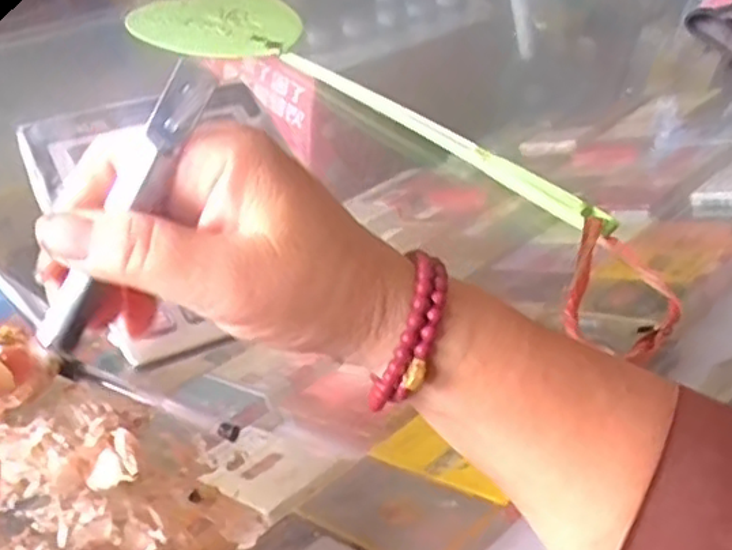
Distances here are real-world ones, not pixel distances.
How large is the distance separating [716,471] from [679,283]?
0.241 metres

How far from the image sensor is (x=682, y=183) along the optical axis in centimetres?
65.6

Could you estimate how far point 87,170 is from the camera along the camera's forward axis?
25.1 cm

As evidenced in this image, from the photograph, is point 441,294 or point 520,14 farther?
point 520,14

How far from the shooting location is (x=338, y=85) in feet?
1.987

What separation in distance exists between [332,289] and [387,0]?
107.0 centimetres

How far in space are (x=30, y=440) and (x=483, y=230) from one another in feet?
1.648

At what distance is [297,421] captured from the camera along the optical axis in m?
0.513

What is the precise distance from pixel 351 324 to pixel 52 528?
157 millimetres

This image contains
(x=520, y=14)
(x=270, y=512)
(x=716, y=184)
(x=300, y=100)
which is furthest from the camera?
(x=520, y=14)

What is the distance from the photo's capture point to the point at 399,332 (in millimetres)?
260

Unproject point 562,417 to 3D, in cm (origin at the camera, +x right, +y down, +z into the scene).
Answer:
(7.0, 5.0, 26.9)

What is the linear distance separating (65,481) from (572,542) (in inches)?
7.99

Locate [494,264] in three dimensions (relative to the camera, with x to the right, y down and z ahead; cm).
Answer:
(11.2, -0.9, 66.4)

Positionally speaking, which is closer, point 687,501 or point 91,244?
point 91,244

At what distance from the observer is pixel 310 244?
0.244 meters

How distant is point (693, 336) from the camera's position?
44.9cm

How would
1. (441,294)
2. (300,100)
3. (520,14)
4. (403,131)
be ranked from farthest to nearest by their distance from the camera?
(520,14)
(300,100)
(403,131)
(441,294)

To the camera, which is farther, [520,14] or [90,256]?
[520,14]

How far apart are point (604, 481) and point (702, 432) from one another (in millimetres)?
45

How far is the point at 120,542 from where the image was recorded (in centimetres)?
29.9

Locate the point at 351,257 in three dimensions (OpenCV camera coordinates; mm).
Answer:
(-5, -6, 252)

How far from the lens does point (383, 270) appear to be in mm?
264
